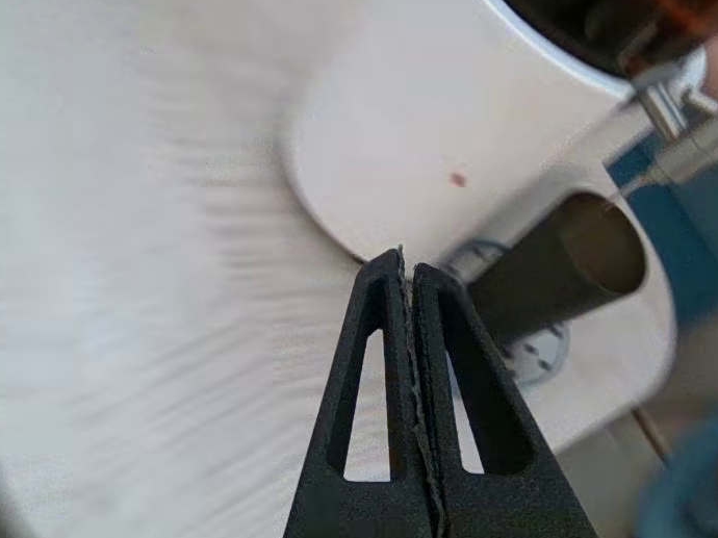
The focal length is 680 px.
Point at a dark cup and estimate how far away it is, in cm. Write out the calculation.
Pixel: (577, 265)
Opposite edges: (535, 226), (579, 314)
Apparent size = sqrt((579 - 535)^2 + (314 - 226)^2) = 98 px
True size ≈ 6.5 cm
Depth = focal length * true size / apparent size = 680 * 6.5 / 98 = 45.1 cm
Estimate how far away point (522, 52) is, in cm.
36.4
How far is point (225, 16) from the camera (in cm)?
61.1
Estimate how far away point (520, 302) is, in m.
0.463
